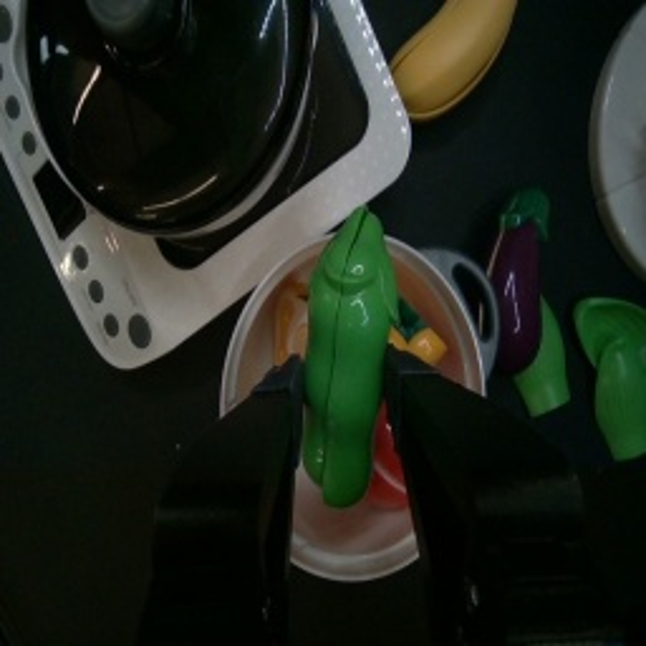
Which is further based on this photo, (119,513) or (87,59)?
(119,513)

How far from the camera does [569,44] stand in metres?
0.21

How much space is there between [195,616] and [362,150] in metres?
0.15

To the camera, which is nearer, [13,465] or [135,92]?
[135,92]

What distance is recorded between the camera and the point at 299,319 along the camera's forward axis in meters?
0.18

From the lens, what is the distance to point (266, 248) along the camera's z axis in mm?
181

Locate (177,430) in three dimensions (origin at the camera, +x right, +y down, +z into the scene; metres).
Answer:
(-0.079, 0.044, 0.211)

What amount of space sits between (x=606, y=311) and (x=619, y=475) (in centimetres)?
6.9

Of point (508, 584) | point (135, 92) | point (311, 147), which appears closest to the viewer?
point (508, 584)

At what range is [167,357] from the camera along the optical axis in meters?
0.21

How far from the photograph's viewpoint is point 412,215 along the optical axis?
208 mm

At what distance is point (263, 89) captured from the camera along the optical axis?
0.444ft

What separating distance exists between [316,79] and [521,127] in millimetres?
113

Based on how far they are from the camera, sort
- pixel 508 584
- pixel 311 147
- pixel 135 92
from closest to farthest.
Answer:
1. pixel 508 584
2. pixel 135 92
3. pixel 311 147

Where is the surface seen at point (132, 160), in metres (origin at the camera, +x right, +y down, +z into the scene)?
(-0.069, -0.043, 0.142)

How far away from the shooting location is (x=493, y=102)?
21.0 cm

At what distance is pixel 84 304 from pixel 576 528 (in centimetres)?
19.8

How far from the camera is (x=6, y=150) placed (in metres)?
0.18

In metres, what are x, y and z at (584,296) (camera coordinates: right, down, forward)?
(0.141, -0.010, 0.214)

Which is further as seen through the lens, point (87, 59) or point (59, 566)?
point (59, 566)

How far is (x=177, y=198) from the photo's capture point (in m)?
0.14

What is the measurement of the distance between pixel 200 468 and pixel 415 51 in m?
0.17

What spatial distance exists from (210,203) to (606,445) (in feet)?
0.74
